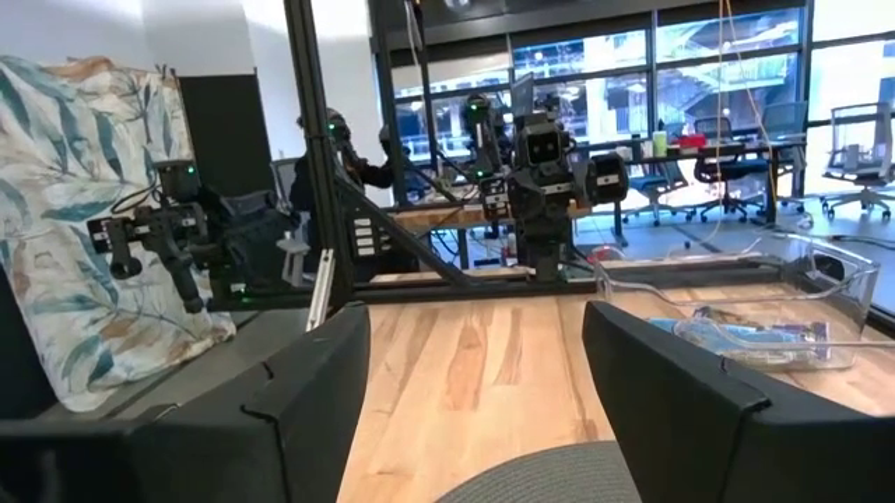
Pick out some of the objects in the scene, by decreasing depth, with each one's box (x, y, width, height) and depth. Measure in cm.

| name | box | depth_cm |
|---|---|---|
| office chair | [622, 123, 66, 103] | 451.3 |
| office chair | [689, 117, 80, 105] | 440.8 |
| black desk | [614, 141, 192, 106] | 438.6 |
| office chair | [762, 101, 46, 111] | 432.1 |
| office chair | [822, 102, 73, 117] | 401.2 |
| clear plastic bin | [594, 233, 301, 139] | 61.6 |

